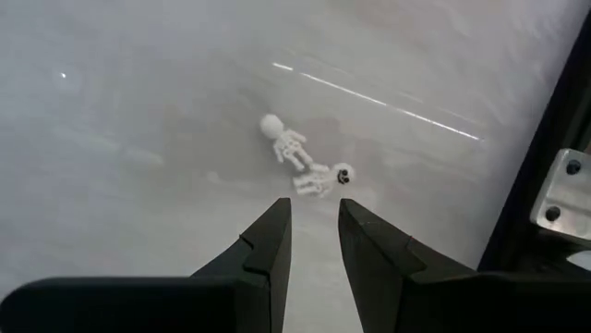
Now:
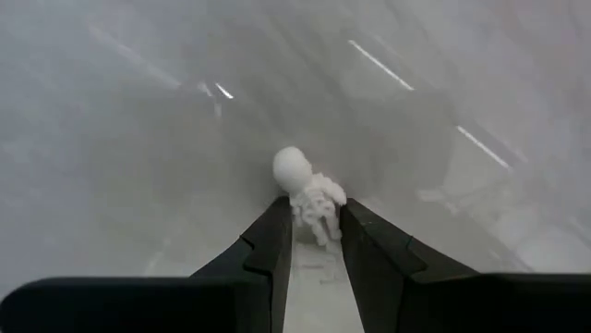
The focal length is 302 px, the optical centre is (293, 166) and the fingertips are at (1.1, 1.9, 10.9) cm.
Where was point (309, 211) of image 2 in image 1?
[286, 150]
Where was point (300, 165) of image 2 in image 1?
[278, 123]
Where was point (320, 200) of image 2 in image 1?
[291, 142]
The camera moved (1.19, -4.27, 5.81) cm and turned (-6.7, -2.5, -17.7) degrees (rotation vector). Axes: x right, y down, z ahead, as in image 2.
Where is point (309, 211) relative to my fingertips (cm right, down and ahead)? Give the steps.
Same point in image 1: (286, 150)
Lens distortion: small
With the camera's turn undone = (286, 150) rotated by (6.7, 2.5, 17.7) degrees = (310, 115)
Disparity in y = 115 - 211 = -96 px
Pixels from centre = 115 - 166 = -51 px
Depth = (focal length × move down - pixels from centre × move ahead) / disparity = (302 × (-4.27) - (-51) × 5.81) / (-96) = (-1289.54 - (-296.31)) / (-96) = -993.23 / (-96) = 10.3 cm
Right of the camera = (x - centre x) × depth / focal length = (309 - 293) × 10.3 / 302 = 0.5 cm
Down from the camera = (y - centre y) × depth / focal length = (211 - 166) × 10.3 / 302 = 1.5 cm
From the fingertips = (right, down, depth) - fingertips = (0.5, 1.5, 10.3) - (1.1, 1.9, 10.9) = (-0.6, -0.4, -0.6) cm
Between the fingers? yes
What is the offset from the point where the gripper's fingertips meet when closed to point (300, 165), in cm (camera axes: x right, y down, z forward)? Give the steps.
Same point in image 1: (278, 123)
Lens distortion: small
With the camera's turn undone = (278, 123) rotated by (6.7, 2.5, 17.7) degrees = (310, 86)
Disparity in y = 86 - 165 = -79 px
Pixels from centre = 86 - 166 = -80 px
Depth = (focal length × move down - pixels from centre × move ahead) / disparity = (302 × (-4.27) - (-80) × 5.81) / (-79) = (-1289.54 - (-464.8)) / (-79) = -824.74 / (-79) = 10.4 cm
Right of the camera = (x - centre x) × depth / focal length = (300 - 293) × 10.4 / 302 = 0.2 cm
Down from the camera = (y - centre y) × depth / focal length = (165 - 166) × 10.4 / 302 = 0.0 cm
From the fingertips = (right, down, depth) - fingertips = (0.2, 0.0, 10.4) - (1.1, 1.9, 10.9) = (-0.9, -1.9, -0.5) cm
Between the fingers? no
